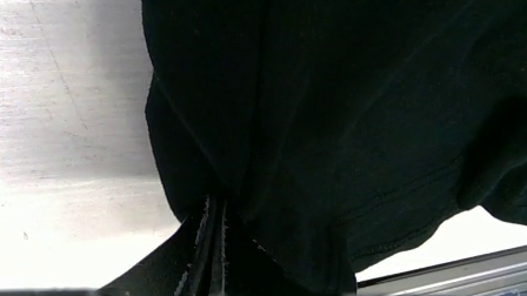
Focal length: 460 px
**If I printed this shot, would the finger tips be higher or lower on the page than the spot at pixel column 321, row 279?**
higher

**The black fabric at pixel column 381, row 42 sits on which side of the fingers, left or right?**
right

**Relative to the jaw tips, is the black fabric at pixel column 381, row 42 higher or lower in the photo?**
higher

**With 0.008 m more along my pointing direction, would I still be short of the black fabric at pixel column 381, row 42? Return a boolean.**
true

